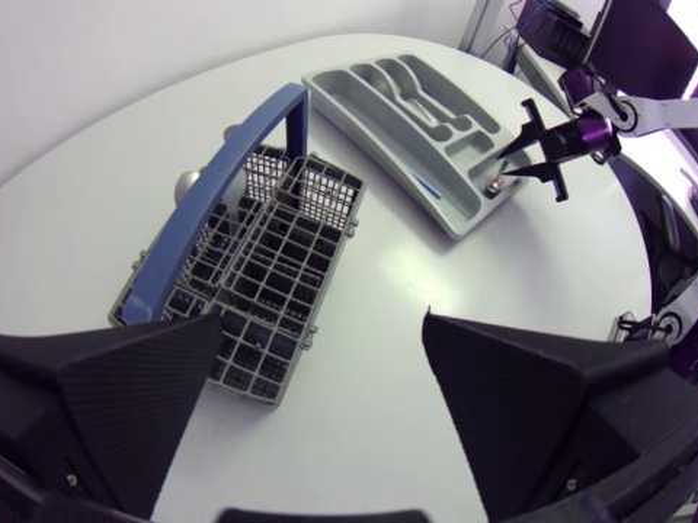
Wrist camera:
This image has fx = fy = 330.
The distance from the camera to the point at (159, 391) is 2.5 in.
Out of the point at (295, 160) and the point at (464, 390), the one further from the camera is the point at (295, 160).
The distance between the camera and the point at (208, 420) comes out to 11.3 in.
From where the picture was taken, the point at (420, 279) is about 15.9 in away.
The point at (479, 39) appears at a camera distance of 29.7 in.
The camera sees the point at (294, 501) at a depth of 10.4 in.
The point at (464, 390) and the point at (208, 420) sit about 11.6 in from each other.
